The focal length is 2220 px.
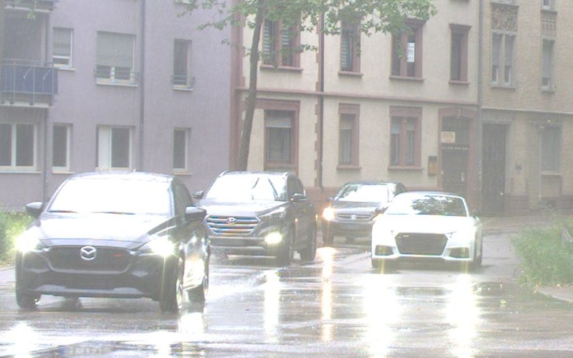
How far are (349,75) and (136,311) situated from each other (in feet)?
182

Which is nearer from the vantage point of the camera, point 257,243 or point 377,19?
point 257,243

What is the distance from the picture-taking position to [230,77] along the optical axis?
7231cm

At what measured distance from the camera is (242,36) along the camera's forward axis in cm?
7274

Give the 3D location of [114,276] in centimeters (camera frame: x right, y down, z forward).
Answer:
(-177, 100, 2296)

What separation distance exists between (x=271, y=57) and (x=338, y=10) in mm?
2535

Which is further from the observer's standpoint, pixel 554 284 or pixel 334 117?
pixel 334 117

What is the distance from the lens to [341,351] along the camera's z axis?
17.6m

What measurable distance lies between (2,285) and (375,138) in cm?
4971

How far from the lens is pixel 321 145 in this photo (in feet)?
250

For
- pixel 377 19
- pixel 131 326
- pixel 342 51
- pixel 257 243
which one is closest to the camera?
pixel 131 326

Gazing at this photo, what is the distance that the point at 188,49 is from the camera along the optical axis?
70.3 m

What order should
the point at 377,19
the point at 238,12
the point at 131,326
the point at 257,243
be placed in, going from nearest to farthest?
the point at 131,326, the point at 257,243, the point at 377,19, the point at 238,12

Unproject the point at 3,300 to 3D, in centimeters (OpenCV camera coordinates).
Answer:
(-385, 165, 3036)

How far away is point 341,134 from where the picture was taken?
77702 mm

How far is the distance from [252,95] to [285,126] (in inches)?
82.6

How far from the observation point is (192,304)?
23579 millimetres

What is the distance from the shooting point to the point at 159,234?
22854 millimetres

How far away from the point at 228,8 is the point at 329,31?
5.84 m

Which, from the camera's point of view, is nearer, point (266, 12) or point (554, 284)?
point (554, 284)

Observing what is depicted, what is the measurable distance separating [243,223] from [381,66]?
137 feet

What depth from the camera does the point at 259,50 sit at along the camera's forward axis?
73.4m

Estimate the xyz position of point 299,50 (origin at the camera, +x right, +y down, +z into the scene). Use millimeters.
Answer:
(375, -3878, 67224)
